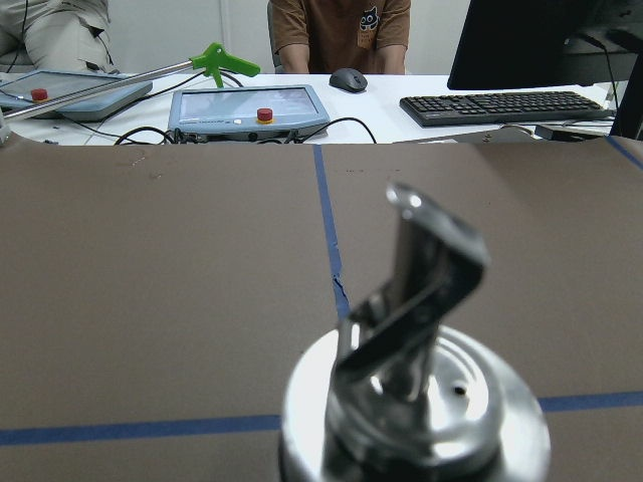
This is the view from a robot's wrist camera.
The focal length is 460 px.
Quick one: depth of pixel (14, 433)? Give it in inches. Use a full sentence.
The z-distance from the camera to pixel (14, 433) is 10.2 inches.
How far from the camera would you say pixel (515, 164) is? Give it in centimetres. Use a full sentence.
The distance between the lens and pixel (515, 164) is 57.5 centimetres.
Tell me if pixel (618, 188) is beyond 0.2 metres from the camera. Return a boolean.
True
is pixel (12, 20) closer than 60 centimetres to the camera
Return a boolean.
False
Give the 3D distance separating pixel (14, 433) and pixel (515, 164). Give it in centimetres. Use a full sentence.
The distance from pixel (14, 433) to pixel (515, 164) is 55.7 centimetres.
